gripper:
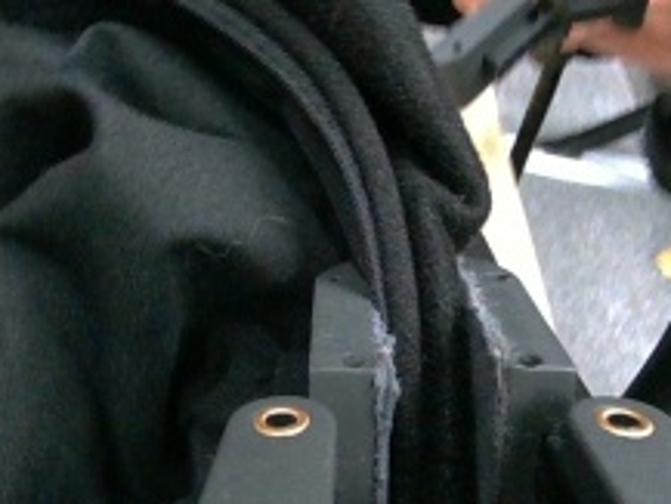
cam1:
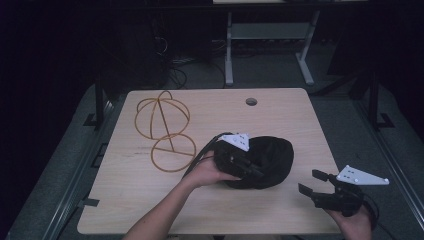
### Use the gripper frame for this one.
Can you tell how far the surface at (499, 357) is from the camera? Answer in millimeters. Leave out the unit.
78

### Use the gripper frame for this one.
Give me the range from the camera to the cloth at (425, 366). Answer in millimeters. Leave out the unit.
93

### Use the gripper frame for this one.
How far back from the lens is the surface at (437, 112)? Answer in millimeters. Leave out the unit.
96

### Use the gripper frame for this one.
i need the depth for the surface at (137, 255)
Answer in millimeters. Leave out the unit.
95

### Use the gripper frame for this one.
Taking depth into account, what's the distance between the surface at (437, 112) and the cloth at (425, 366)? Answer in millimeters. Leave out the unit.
36

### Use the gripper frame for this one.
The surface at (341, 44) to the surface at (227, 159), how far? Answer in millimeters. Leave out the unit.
24

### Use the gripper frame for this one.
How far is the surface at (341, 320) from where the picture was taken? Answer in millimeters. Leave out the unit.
88

